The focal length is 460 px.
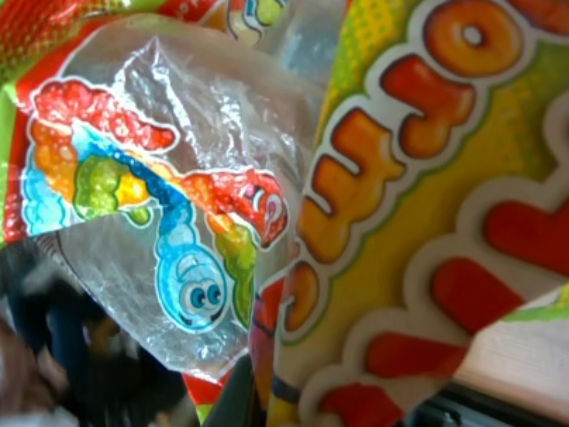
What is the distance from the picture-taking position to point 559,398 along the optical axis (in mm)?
300

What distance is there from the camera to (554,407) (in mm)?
310

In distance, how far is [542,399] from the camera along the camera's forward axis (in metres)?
0.309

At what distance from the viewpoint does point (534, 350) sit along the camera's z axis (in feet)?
0.931
